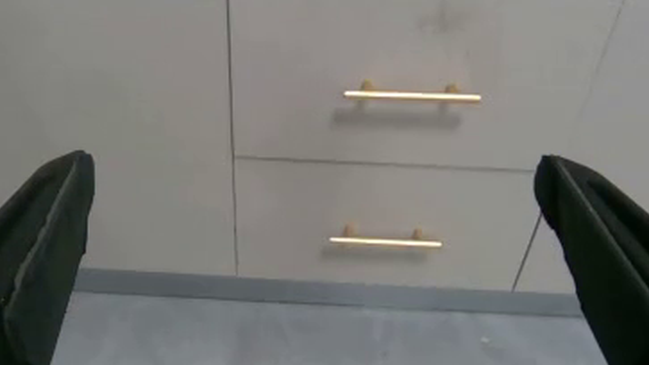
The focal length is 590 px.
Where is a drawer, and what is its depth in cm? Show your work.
Pixel: (324, 36)
Edges: (233, 68), (588, 83)
Size in pixels = sqrt((588 - 233)**2 + (83 - 68)**2) = 355 px
Actual size ~ 40.7 cm
Distance from the camera = focal length * actual size / size in pixels = 590 * 40.7 / 355 = 67.6 cm
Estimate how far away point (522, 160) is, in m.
0.737
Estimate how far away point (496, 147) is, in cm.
72.7
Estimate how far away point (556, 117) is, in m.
0.695
